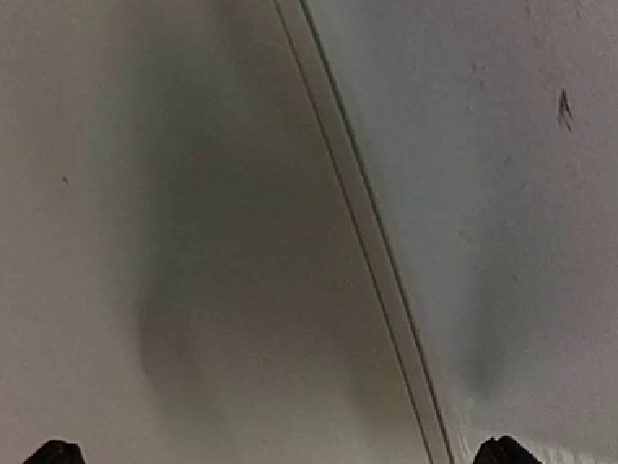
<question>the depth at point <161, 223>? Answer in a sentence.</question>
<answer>In camera coordinates, point <161, 223> has a depth of 4.8 inches.</answer>
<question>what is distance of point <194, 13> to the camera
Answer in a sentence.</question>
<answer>In this image, the depth of point <194, 13> is roughly 4.1 inches.</answer>
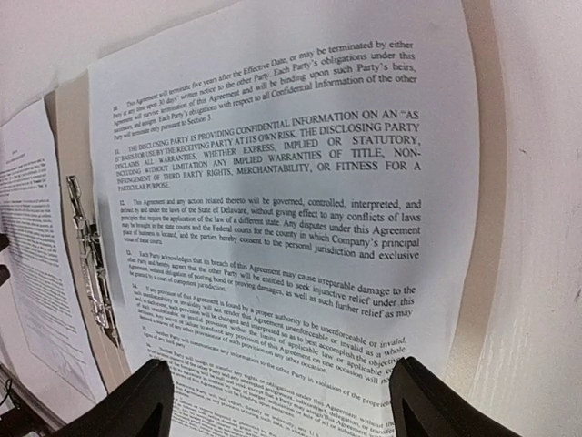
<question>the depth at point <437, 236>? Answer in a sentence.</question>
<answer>In camera coordinates, point <437, 236> has a depth of 4.2 inches.</answer>
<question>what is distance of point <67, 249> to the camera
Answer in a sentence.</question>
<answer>In this image, the depth of point <67, 249> is roughly 8.1 inches.</answer>
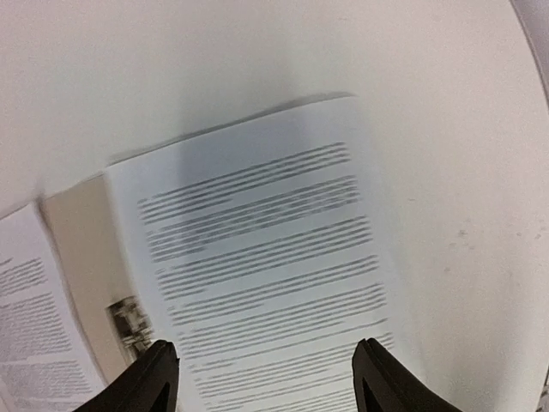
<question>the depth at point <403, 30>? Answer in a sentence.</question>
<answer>In camera coordinates, point <403, 30> has a depth of 8.6 inches.</answer>
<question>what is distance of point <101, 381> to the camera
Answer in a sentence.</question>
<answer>In this image, the depth of point <101, 381> is roughly 8.5 inches.</answer>
